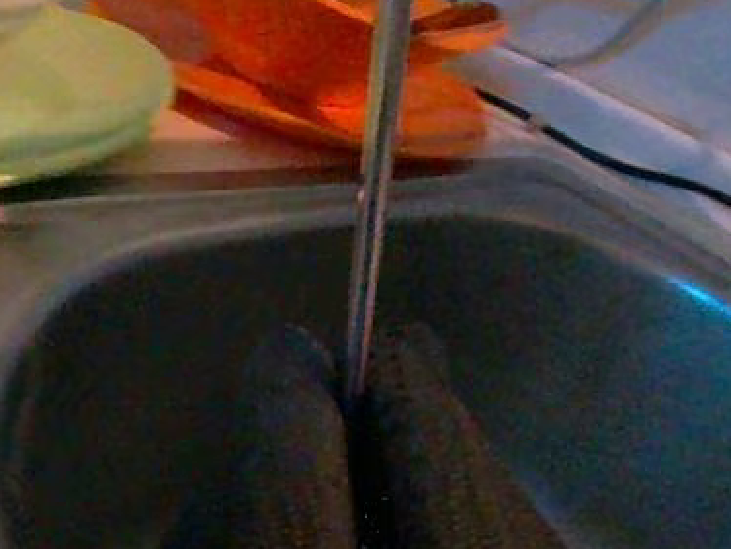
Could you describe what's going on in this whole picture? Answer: The view looks down into a dark, rounded basin that resembles a sink, with two dark gripper fingers reaching into it and a thin, shiny vertical strip in front of them. Behind the basin are a bright orange object, a pale green rounded object and a black cable on a light surface. The picture is blurry and dimly lit.
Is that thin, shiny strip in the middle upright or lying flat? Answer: Nearly upright
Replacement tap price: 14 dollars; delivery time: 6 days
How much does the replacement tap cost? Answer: The replacement tap costs 14 dollars.
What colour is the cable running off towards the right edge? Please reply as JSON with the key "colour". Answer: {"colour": "black"}
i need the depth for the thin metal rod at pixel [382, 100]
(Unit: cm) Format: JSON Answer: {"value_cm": 7.8}
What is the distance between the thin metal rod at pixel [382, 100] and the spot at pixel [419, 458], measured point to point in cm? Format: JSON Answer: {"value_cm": 3.4}
